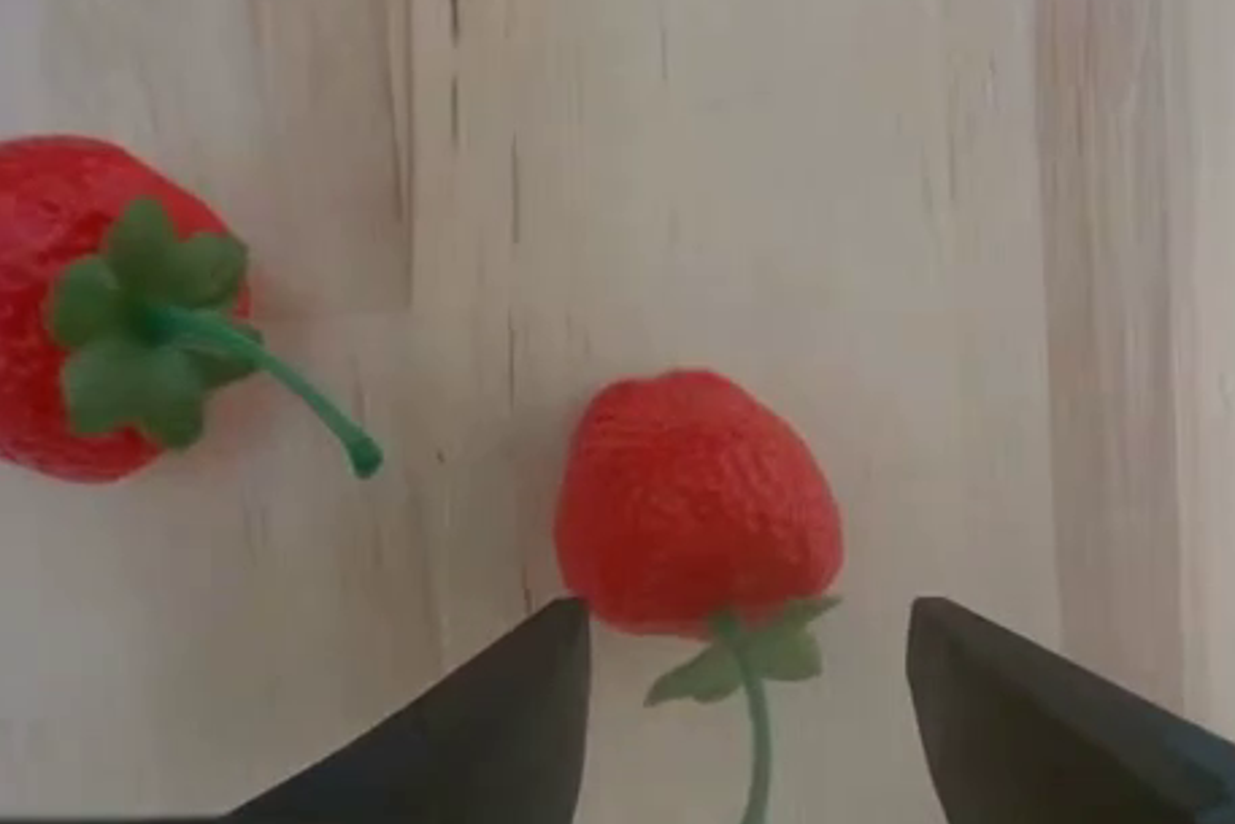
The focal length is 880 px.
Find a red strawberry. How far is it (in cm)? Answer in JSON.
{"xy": [58, 293], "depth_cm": 8.8}
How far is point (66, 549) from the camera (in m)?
0.123
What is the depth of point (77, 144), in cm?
9.9
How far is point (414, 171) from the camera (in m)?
0.133
